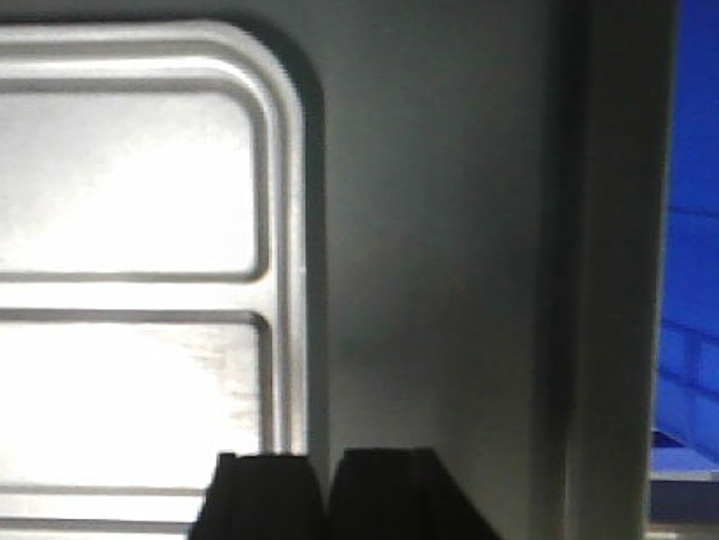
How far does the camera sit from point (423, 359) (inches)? 7.1 in.
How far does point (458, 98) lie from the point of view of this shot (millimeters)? 169 mm.
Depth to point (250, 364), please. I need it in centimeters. 17.6 cm.
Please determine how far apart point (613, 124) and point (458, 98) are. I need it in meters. 0.029 m.
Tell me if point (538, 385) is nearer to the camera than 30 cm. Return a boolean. True
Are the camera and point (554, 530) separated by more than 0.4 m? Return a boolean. False
